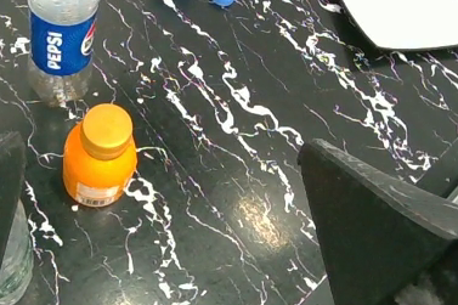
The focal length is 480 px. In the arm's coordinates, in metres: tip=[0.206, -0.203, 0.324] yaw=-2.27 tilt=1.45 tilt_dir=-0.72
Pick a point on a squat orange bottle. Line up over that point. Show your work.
Squat orange bottle: pixel (101, 156)
Spot straight below the gripper: (89, 302)
Error right in the image: about -0.007 m (measured parallel to the ground, though from here the point appears right of the landing spot)
Error up in the image: about 0.089 m
Image right, in the arm's axes = (cos(yaw), sin(yaw)) = (cos(-2.27), sin(-2.27)) = (-0.644, -0.765)
Image up, in the arm's axes = (-sin(yaw), cos(yaw)) = (0.765, -0.644)
Move = error right * image right + error up * image up = -0.007 * (-0.644, -0.765) + 0.089 * (0.765, -0.644) = (0.073, -0.052) m
New position = tip + move = (0.206, -0.203) + (0.073, -0.052) = (0.279, -0.255) m
Length of the move = sqrt(0.073^2 + (-0.052)^2) = 0.090 m
Lined up before the move (within 0.02 m)? 0.090 >= 0.02, so no
